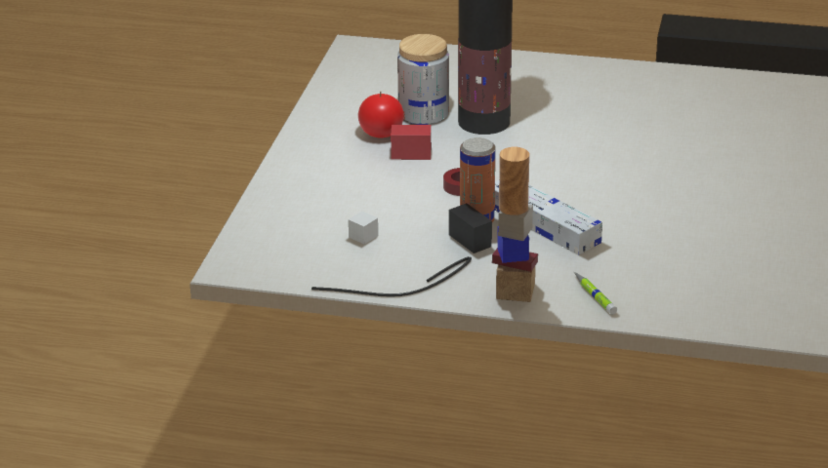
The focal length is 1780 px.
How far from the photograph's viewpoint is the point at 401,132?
9.446 feet

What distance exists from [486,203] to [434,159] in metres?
0.234

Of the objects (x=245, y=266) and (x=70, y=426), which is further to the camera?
(x=70, y=426)

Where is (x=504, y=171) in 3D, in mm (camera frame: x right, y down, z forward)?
(124, -86, 2443)

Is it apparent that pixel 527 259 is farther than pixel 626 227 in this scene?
No

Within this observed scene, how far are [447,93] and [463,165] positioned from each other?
1.160 ft

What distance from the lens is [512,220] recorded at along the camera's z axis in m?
2.477

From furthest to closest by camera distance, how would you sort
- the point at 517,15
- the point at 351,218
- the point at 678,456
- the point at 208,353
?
the point at 517,15
the point at 208,353
the point at 678,456
the point at 351,218

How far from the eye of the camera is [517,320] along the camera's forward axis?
2.505 m

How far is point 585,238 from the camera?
263.9 cm

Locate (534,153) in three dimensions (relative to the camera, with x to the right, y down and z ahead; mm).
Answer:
(197, -132, 2908)

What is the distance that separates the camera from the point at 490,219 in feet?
8.889

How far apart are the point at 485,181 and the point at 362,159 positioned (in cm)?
30.4

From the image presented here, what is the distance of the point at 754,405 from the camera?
3.313m

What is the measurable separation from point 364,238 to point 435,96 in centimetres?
39.2

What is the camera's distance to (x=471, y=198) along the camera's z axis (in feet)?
8.797

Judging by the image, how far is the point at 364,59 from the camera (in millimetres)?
3207
